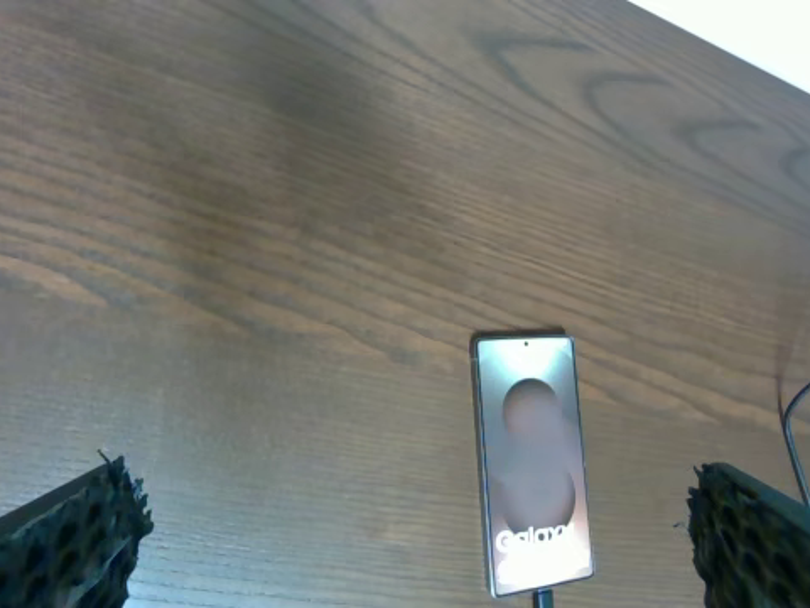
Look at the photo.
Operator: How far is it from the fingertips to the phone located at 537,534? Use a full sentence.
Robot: The distance separating the phone located at 537,534 from the fingertips is 29.3 centimetres.
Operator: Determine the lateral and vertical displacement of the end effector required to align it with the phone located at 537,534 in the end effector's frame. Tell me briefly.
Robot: Go 8.6 centimetres to the right and 21.5 centimetres down.
